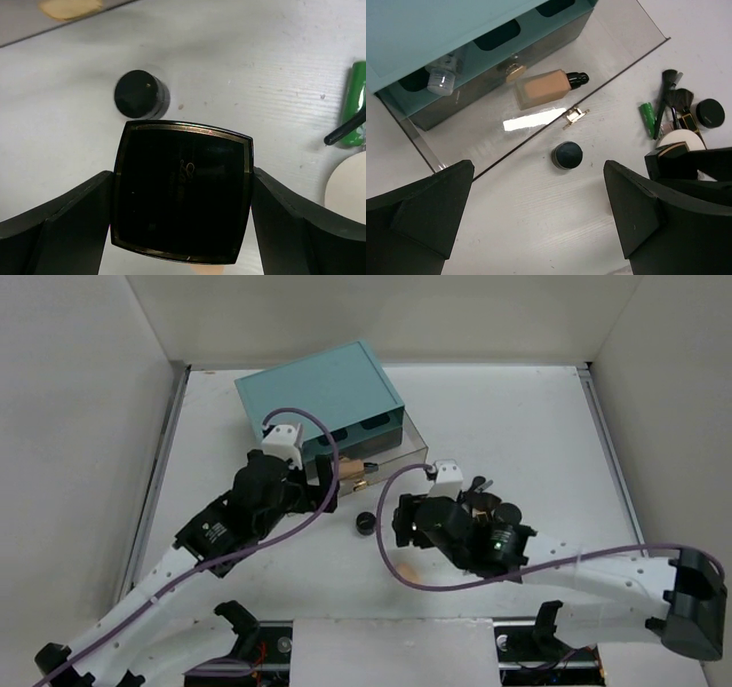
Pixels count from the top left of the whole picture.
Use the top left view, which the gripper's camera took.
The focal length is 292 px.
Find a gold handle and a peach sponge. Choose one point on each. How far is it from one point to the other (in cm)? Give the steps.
Gold handle: pixel (71, 0), depth: about 18.0 cm
Peach sponge: pixel (209, 270), depth: about 26.8 cm
Gap in the image plane: about 22.9 cm
Depth gap = 26.8 - 18.0 = 8.8 cm
Straight-line distance = sqrt(gap in the image plane^2 + depth gap^2) = sqrt(22.9^2 + 8.8^2) = 24.5 cm
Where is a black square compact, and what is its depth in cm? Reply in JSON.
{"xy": [181, 191], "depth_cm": 12.9}
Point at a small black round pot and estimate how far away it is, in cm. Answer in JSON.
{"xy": [140, 93], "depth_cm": 26.4}
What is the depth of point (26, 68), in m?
0.34
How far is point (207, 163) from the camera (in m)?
0.13
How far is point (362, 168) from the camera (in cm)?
23.8
